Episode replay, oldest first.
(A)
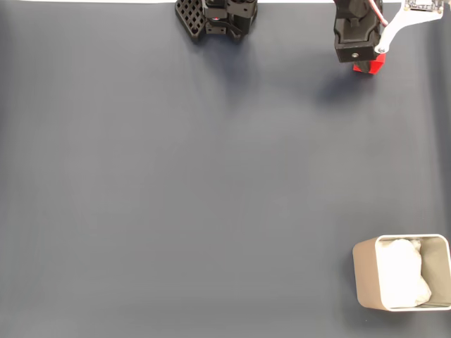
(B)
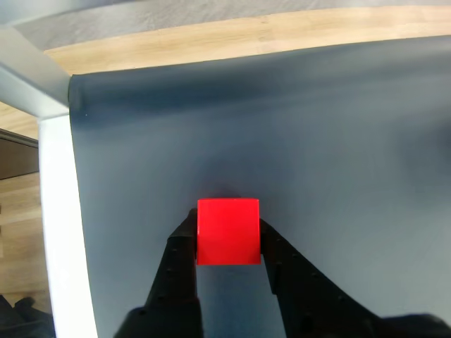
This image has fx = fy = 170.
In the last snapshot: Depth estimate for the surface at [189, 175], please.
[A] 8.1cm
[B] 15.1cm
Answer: [B]
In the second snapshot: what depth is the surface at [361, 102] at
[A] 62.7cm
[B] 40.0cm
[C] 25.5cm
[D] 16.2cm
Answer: [D]
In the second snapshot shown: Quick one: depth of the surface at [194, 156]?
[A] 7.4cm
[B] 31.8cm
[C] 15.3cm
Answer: [C]
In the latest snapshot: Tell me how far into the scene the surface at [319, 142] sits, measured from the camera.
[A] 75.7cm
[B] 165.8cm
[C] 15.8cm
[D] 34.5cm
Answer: [C]
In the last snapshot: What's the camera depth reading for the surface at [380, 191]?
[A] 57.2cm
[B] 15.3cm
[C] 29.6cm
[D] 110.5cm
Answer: [B]
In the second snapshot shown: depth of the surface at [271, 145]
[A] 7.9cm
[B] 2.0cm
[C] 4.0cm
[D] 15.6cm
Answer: [D]
